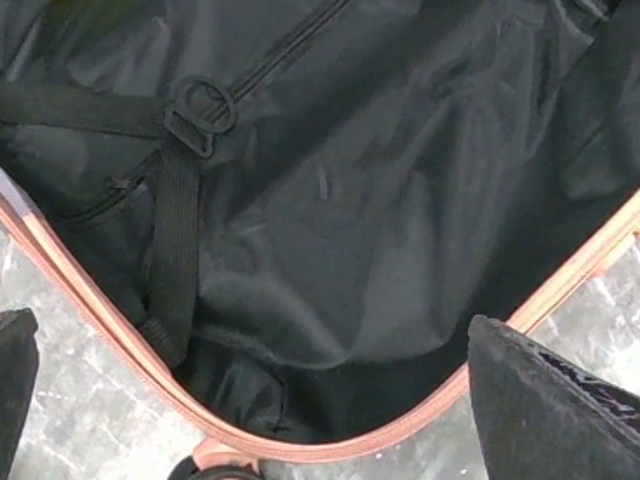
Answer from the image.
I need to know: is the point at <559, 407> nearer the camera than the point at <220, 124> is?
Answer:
Yes
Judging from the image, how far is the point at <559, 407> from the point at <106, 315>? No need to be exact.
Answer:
23 cm
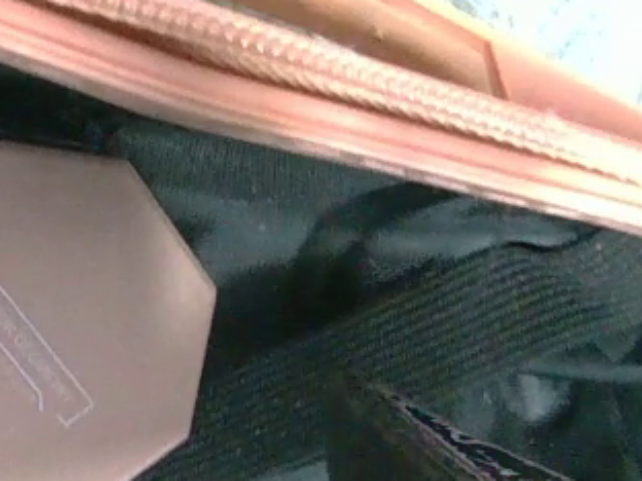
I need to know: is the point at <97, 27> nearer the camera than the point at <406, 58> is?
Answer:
Yes
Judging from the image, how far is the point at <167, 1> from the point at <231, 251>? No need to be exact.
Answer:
10 cm
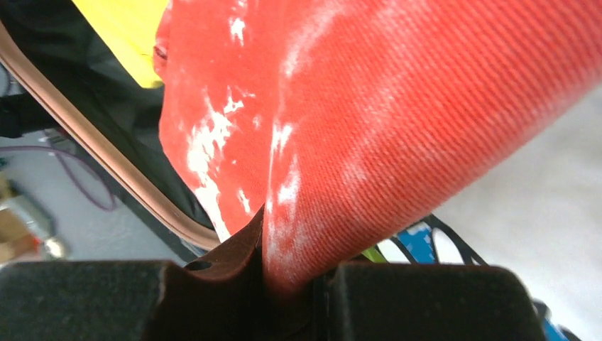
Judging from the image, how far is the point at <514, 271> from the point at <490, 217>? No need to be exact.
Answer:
5 cm
